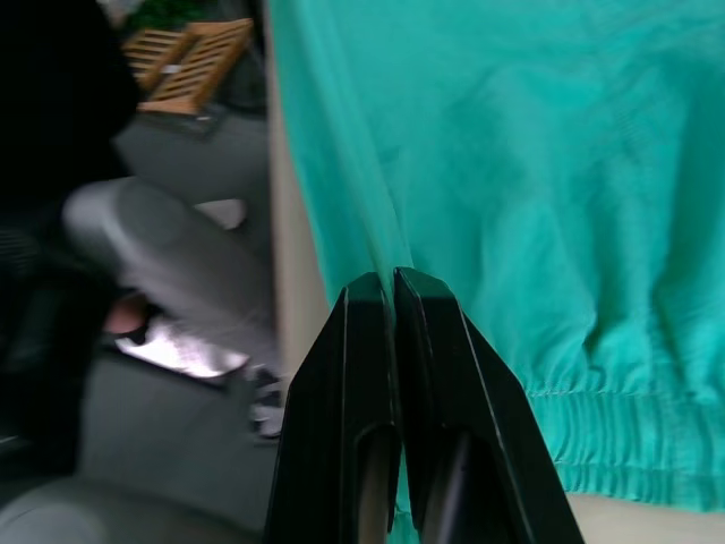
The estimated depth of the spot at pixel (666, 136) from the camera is 0.158 m.
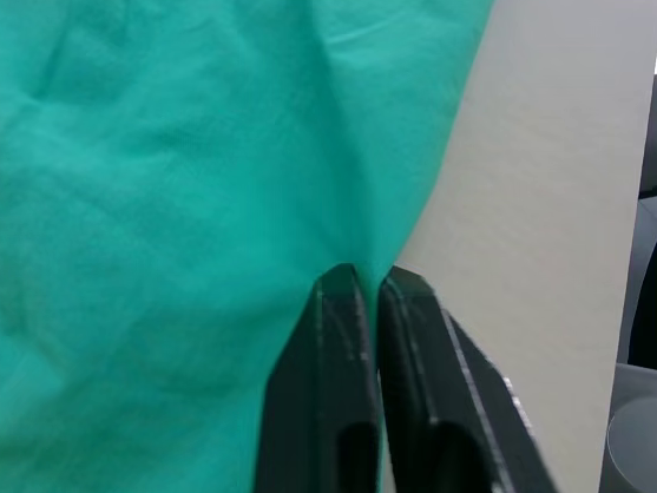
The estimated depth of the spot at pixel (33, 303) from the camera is 0.083 m.
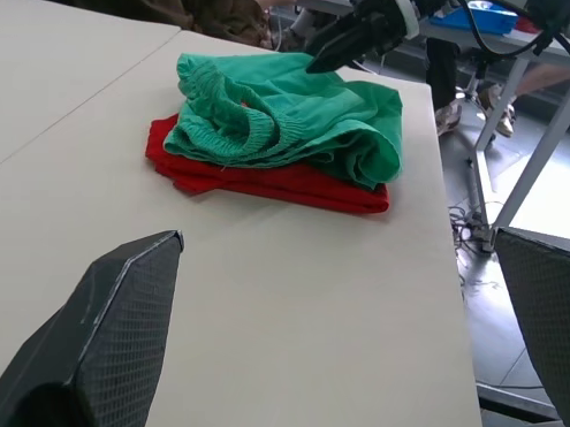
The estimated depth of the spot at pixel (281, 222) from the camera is 0.345 m.
